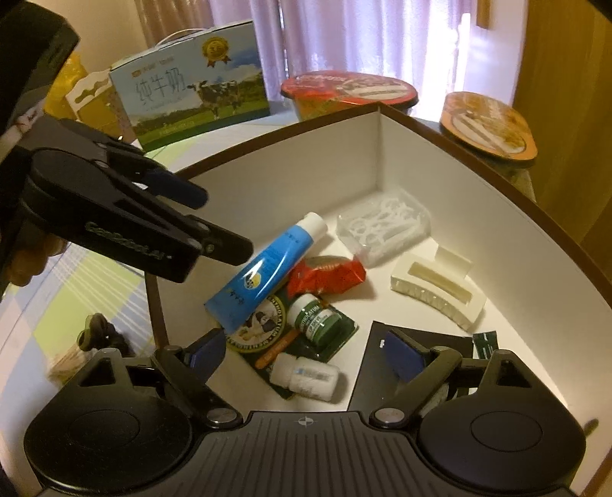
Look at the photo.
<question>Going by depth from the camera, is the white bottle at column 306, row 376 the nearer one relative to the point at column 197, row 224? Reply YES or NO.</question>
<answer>NO</answer>
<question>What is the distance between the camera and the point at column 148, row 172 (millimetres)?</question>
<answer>It's roughly 181 millimetres from the lens.</answer>
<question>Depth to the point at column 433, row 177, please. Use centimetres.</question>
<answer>I'd estimate 23.4 centimetres.</answer>
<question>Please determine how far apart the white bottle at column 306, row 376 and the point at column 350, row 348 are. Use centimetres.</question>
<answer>They're about 4.6 centimetres apart.</answer>
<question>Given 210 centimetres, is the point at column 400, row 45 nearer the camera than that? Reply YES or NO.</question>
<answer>YES</answer>
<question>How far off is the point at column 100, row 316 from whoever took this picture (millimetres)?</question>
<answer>Roughly 227 millimetres from the viewpoint.</answer>
